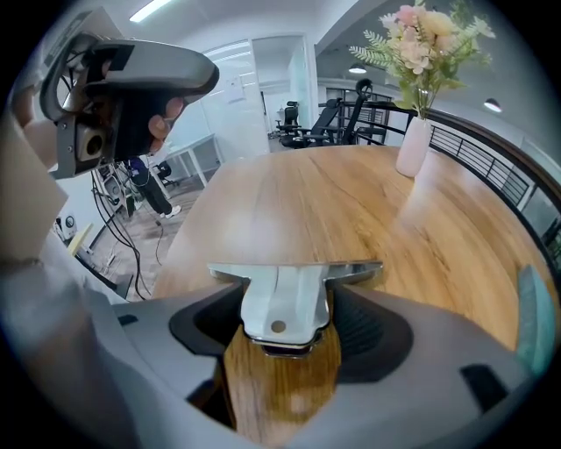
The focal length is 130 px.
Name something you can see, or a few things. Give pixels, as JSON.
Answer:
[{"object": "bracket", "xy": [288, 295]}]

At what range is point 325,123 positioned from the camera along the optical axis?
4.923 ft

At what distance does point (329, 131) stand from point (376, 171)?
1.533 meters

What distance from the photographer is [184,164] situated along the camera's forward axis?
2.318 meters

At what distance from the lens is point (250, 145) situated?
242.2 cm

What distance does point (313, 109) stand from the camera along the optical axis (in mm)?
2015

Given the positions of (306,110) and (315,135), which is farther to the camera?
(306,110)

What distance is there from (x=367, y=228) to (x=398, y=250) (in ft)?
0.147

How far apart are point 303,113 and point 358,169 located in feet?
10.249

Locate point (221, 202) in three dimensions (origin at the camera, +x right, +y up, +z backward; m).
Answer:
(-0.115, 0.035, -0.222)

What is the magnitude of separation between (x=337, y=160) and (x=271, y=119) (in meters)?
4.205

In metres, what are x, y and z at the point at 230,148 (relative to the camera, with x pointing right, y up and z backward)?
(-1.141, 1.507, -2.408)

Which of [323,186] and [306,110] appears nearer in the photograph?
[323,186]

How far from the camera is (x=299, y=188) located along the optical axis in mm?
224

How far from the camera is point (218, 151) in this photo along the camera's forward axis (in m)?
2.375

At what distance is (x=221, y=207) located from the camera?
211mm

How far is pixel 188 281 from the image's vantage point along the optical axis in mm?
121

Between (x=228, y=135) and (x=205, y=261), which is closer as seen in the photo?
(x=205, y=261)
